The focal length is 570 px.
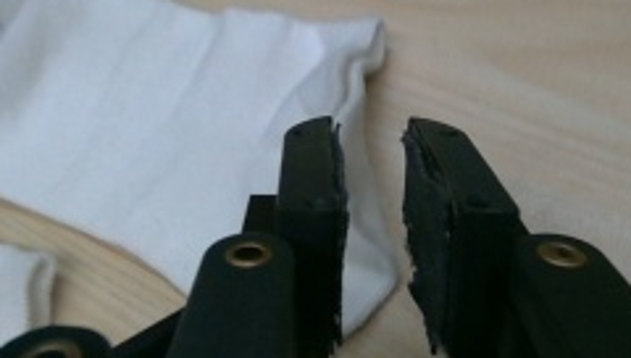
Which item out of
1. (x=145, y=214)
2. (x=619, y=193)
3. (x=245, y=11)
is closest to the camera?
(x=619, y=193)

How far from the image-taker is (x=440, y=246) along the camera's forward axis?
78 millimetres

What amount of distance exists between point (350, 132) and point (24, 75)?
4.88 inches

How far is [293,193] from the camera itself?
2.96 inches

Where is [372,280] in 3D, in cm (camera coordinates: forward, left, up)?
(12.6, -1.2, -2.2)

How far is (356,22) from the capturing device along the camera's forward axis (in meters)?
0.166

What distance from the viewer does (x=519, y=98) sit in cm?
14.9

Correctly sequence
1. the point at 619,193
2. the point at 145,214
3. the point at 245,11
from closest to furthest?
the point at 619,193, the point at 145,214, the point at 245,11

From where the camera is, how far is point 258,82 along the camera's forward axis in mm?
164

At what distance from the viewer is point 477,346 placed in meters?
0.078

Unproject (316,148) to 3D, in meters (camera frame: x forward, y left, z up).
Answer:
(0.085, 0.000, 0.005)

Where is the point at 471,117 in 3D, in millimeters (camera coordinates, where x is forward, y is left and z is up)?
(150, -42, 17)

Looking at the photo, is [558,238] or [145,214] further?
[145,214]

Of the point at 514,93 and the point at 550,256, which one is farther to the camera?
the point at 514,93

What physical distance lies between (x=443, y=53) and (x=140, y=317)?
0.350 feet

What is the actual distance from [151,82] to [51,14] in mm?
55

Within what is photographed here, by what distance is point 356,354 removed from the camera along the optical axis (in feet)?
0.429

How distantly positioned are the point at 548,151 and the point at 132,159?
0.376 feet

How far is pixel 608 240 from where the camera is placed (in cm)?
12.9

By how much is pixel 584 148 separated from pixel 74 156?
0.144 meters

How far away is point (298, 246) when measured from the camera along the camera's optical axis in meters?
0.073

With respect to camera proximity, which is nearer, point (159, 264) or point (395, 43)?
point (159, 264)
